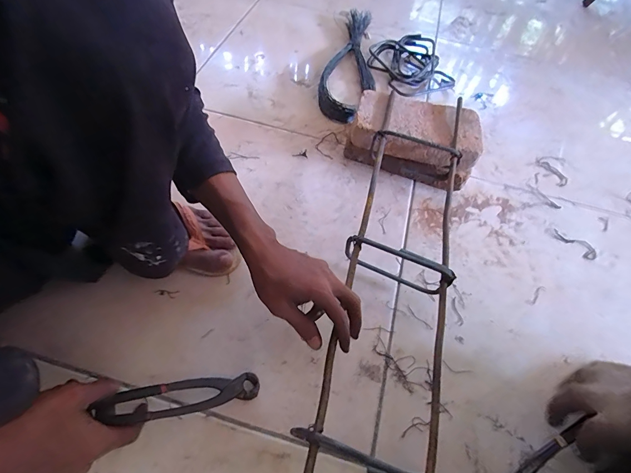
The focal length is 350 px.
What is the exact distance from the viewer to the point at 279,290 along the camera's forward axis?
1.160 ft

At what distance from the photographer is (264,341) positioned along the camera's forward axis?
0.46 meters

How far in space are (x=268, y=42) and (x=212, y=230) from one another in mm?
543

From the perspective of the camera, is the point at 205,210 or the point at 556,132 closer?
the point at 205,210

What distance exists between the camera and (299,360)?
0.45m

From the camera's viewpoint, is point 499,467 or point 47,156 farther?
point 499,467

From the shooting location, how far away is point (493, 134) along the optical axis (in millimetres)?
705

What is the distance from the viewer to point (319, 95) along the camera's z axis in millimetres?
719

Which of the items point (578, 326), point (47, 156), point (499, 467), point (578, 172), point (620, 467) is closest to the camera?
point (47, 156)

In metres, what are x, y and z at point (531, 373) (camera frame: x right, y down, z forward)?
(0.286, 0.181, 0.459)

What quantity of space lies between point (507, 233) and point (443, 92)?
38.2cm

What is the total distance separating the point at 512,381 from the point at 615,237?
35.7 cm

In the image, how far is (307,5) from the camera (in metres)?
0.90

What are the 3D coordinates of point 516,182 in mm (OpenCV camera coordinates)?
(378, -102, 651)

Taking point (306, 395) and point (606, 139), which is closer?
point (306, 395)

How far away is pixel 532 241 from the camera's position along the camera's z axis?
1.912 ft

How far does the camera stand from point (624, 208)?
0.64m

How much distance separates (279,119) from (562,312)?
57.8cm

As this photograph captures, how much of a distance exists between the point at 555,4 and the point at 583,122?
539mm

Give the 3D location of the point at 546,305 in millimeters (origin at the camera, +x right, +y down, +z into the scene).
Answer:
(343, 102, 514)

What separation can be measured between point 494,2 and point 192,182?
1125 mm

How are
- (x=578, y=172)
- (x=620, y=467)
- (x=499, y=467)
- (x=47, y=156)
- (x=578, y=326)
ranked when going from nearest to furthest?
1. (x=47, y=156)
2. (x=620, y=467)
3. (x=499, y=467)
4. (x=578, y=326)
5. (x=578, y=172)

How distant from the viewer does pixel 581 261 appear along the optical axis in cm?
56.9
